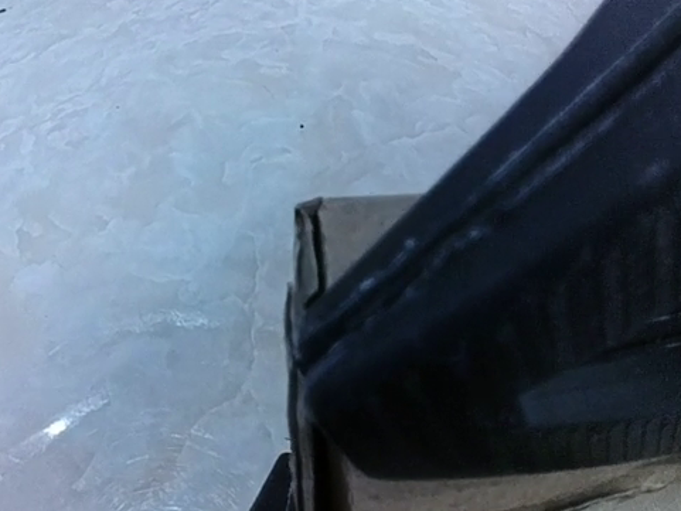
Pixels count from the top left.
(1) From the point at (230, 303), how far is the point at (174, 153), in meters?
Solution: 0.078 m.
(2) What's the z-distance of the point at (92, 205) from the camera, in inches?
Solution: 7.1 in.
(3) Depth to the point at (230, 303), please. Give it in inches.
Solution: 6.3 in.
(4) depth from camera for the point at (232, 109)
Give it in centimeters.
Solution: 22.0 cm.
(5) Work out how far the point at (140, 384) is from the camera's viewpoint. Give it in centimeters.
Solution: 14.1 cm.
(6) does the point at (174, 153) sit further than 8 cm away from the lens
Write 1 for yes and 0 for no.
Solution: 1
